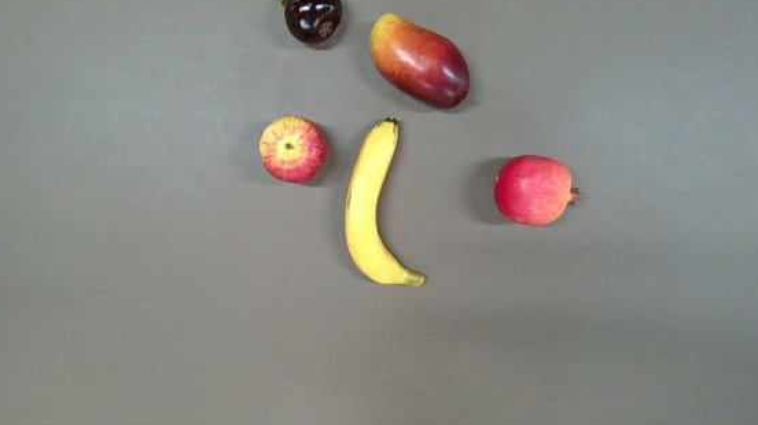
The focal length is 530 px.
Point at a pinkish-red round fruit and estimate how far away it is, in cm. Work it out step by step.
Pixel: (534, 189)
Endpoints: (536, 155), (536, 225)
Span in pixels = 225 - 155 = 70 px
Physical span ~ 7.2 cm
Depth = focal length * physical span / span in pixels = 530 * 7.2 / 70 = 54.5 cm
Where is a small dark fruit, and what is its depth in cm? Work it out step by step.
Pixel: (312, 11)
Endpoints: (284, 18), (341, 7)
Span in pixels = sqrt((341 - 284)**2 + (18 - 7)**2) = 58 px
Physical span ~ 6.0 cm
Depth = focal length * physical span / span in pixels = 530 * 6.0 / 58 = 54.8 cm
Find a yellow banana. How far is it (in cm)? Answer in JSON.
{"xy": [370, 203], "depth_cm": 58.8}
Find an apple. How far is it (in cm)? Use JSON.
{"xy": [294, 148], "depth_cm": 55.6}
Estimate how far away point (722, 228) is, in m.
0.597
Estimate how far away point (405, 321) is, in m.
0.643
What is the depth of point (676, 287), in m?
0.611
